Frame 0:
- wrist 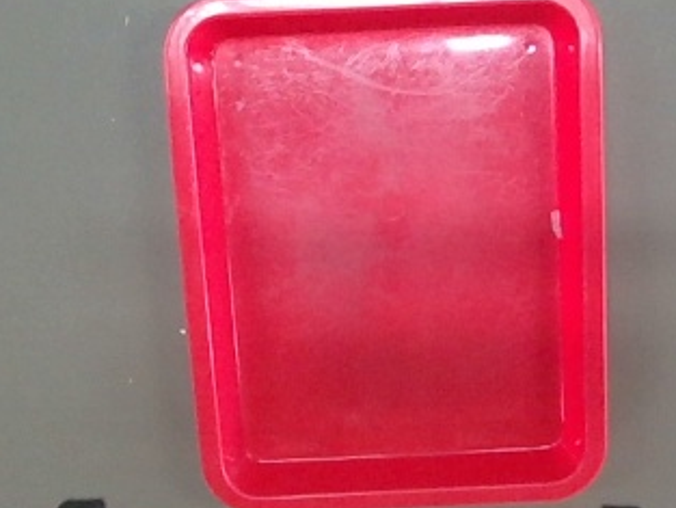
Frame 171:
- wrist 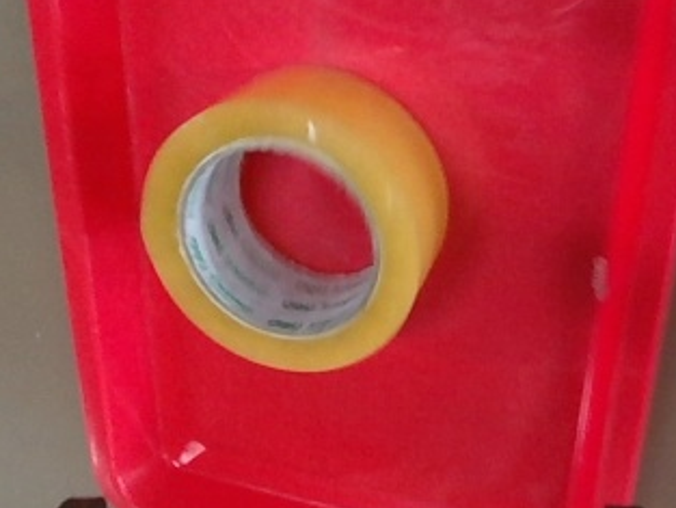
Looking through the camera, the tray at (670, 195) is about 283 millimeters away.
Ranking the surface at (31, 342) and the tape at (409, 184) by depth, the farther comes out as the surface at (31, 342).
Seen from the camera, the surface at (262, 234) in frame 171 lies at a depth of 389 millimeters.
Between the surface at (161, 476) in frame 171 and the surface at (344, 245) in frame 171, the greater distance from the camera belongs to the surface at (161, 476) in frame 171.
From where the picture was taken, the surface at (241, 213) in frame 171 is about 384 millimeters away.
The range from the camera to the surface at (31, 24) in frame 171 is 353 millimeters.
